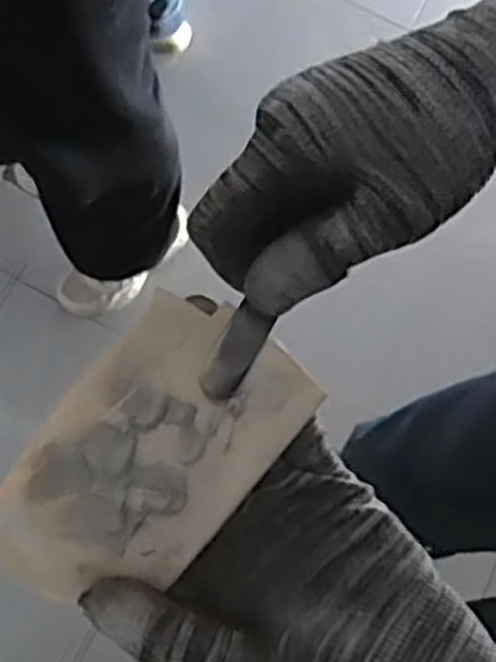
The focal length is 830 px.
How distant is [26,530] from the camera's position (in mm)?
267

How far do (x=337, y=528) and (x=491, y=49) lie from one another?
0.537ft

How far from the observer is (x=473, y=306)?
1748 mm

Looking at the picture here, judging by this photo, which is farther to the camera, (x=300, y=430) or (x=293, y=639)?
(x=300, y=430)

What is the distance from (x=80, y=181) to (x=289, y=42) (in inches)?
29.16

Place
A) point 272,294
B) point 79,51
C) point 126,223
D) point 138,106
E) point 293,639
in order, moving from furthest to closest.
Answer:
point 126,223
point 138,106
point 79,51
point 272,294
point 293,639

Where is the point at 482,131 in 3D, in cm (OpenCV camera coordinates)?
(7.3, -6.3, 27.3)

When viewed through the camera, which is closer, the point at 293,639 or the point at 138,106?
the point at 293,639

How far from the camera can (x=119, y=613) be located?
264 millimetres

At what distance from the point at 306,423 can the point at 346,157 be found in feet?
0.298

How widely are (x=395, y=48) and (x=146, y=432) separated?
0.502ft

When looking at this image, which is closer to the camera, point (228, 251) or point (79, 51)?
point (228, 251)

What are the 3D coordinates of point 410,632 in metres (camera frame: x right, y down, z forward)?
(0.050, 0.094, 0.268)

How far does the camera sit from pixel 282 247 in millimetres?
282

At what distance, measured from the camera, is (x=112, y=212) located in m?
1.228

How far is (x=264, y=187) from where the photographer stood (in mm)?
278

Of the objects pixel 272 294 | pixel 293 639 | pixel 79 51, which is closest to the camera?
pixel 293 639

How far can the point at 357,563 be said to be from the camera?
282mm

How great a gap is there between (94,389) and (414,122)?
13.2 cm

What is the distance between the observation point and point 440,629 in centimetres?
27.4

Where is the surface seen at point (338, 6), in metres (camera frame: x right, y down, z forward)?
(0.167, -0.613, 1.599)

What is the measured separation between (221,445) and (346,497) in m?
0.048

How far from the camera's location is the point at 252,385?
11.26 inches
